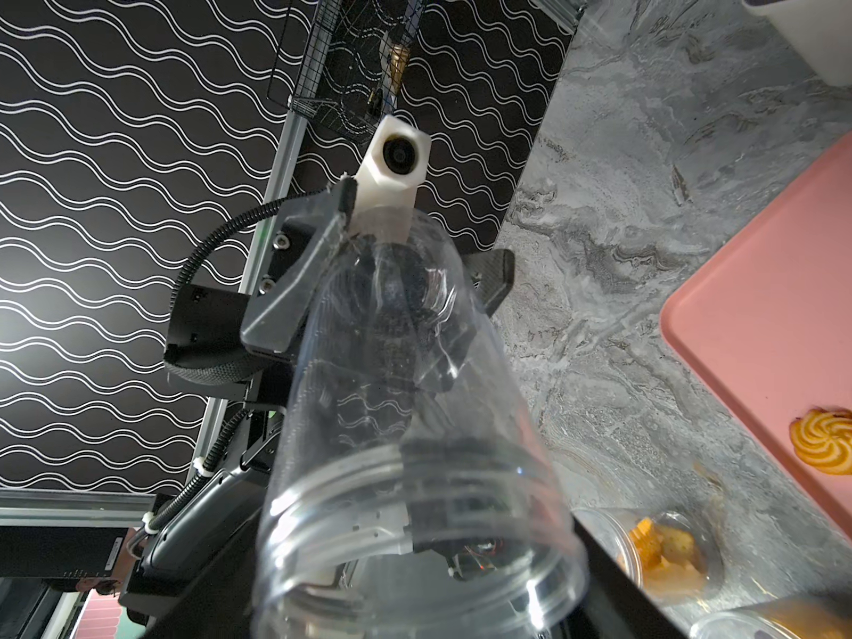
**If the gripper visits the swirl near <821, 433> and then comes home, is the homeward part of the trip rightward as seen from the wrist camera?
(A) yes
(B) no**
B

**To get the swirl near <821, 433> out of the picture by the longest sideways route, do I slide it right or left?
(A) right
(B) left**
B

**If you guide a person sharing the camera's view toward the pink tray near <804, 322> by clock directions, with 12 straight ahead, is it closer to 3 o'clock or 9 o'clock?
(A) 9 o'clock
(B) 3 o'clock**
B

